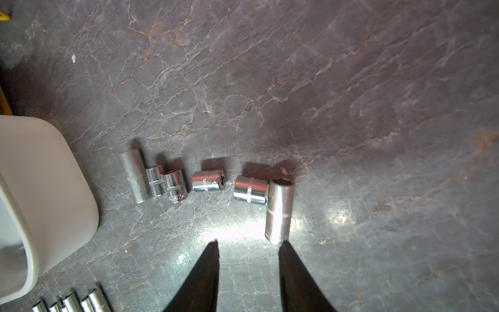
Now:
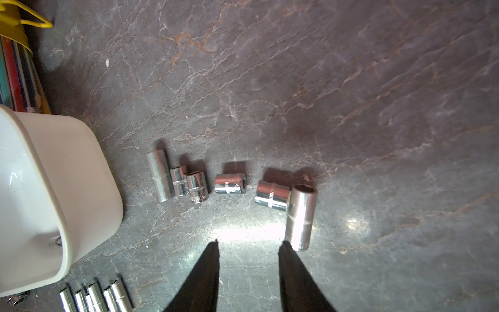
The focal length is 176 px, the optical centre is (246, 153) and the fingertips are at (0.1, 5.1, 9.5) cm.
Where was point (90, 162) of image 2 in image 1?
[59, 165]
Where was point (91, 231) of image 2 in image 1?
[62, 240]
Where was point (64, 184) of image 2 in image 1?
[26, 190]
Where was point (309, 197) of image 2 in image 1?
[286, 190]
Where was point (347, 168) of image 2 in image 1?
[322, 160]
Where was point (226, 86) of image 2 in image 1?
[201, 81]
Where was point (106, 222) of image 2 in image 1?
[80, 229]
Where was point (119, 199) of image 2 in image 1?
[93, 203]
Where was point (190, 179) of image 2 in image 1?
[167, 178]
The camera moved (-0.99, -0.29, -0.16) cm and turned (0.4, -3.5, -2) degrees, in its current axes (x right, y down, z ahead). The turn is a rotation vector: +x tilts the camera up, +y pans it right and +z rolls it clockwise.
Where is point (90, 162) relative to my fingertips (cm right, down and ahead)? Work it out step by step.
Match in image 1: (59, 165)
Lens distortion: small
Without the rotation = (59, 165) rotated by (-0.4, 3.5, 2) degrees = (80, 160)
Parallax in x = 80 - 90 = -10 px
Pixels from centre = 80 - 246 = -166 px
Depth = (focal length * move right - pixels from centre * move ahead) / parallax = (176 * (-0.99) - (-166) * (-0.16)) / (-10) = (-174.24 - 26.56) / (-10) = -200.8 / (-10) = 20.1 cm
Right of the camera ≈ -17.9 cm
Down from the camera ≈ 0.9 cm
Offset = (right, down, depth) - fingertips = (-17.9, 0.9, 20.1) - (0.1, 5.1, 9.5) = (-18.0, -4.2, 10.6) cm
Between the fingers? no
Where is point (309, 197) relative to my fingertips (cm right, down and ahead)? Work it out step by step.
Match in image 1: (286, 190)
Lens distortion: small
Without the rotation = (286, 190) rotated by (-0.4, 3.5, 2) degrees = (296, 193)
Parallax in x = 296 - 309 = -13 px
Pixels from centre = 296 - 246 = 50 px
Depth = (focal length * move right - pixels from centre * move ahead) / parallax = (176 * (-0.99) - 50 * (-0.16)) / (-13) = (-174.24 - (-8)) / (-13) = -166.24 / (-13) = 12.8 cm
Right of the camera ≈ 4.6 cm
Down from the camera ≈ 2.9 cm
Offset = (right, down, depth) - fingertips = (4.6, 2.9, 12.8) - (0.1, 5.1, 9.5) = (4.5, -2.2, 3.3) cm
Between the fingers? no
